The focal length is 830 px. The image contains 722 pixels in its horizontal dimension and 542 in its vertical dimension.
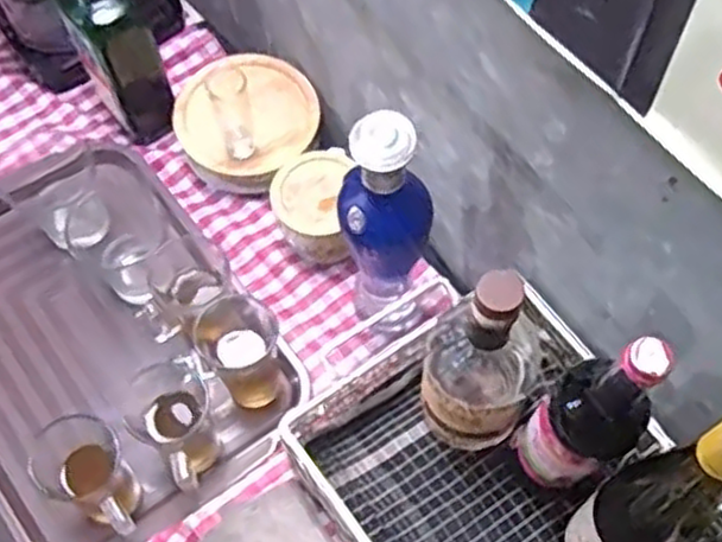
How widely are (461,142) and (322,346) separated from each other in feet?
0.823

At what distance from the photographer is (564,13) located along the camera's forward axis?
53.1cm

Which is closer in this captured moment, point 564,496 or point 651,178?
point 651,178

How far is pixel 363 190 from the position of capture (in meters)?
0.700

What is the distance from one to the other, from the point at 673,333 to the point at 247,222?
19.25 inches

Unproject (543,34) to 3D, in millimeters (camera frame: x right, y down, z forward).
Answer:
(118, -150, 546)

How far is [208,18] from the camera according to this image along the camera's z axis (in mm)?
1044

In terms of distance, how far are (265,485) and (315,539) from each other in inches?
2.82

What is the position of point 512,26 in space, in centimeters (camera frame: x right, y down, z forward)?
(10.3, -16.3, 57.3)

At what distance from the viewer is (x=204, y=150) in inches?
35.22

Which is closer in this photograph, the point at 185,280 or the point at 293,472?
the point at 293,472

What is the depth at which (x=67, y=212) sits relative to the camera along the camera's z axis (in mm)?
857

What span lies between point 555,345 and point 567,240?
11.2 cm

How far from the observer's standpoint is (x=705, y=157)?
47.9cm

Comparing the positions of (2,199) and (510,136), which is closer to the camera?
(510,136)

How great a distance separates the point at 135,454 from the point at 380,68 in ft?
1.415

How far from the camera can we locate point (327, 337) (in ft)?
2.752

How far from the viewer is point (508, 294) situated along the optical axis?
0.555m

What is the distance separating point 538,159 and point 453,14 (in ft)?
0.410

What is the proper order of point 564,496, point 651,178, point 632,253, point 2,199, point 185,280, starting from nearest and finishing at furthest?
point 651,178 < point 632,253 < point 564,496 < point 185,280 < point 2,199

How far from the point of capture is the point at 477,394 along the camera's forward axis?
627mm

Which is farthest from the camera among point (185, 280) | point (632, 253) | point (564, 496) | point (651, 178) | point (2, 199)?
point (2, 199)

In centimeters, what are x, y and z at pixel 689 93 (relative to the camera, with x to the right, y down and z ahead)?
(18.4, -9.9, 46.8)
